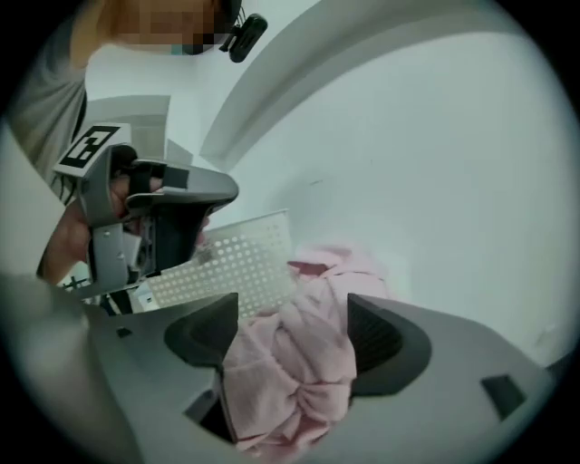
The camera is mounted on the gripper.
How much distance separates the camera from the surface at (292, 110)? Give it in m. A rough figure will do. Looks like 0.39 m.
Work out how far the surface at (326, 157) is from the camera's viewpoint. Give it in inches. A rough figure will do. 15 in from the camera.
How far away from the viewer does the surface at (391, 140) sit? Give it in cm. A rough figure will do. 25 cm, roughly.
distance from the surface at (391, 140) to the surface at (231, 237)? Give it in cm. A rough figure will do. I'd say 41 cm.
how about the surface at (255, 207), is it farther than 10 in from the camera Yes
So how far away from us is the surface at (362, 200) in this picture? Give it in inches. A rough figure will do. That's 13 in.
